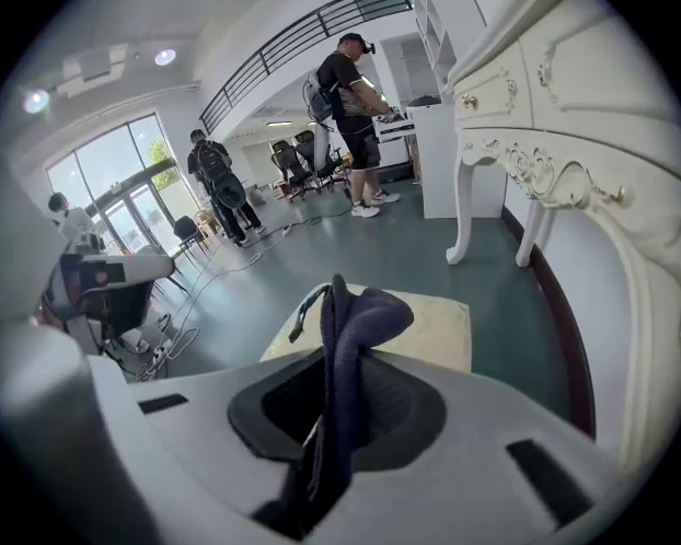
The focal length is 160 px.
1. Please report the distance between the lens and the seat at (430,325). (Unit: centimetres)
approx. 17.1 cm
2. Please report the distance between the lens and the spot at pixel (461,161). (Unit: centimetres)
approx. 42.3 cm
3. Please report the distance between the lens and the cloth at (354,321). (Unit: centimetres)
approx. 10.1 cm
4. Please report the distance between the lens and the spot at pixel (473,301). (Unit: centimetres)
approx. 57.8 cm
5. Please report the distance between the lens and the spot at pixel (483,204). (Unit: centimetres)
approx. 87.7 cm
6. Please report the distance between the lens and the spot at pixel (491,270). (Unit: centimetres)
approx. 64.1 cm
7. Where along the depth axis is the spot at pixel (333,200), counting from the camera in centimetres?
approx. 223.8 cm
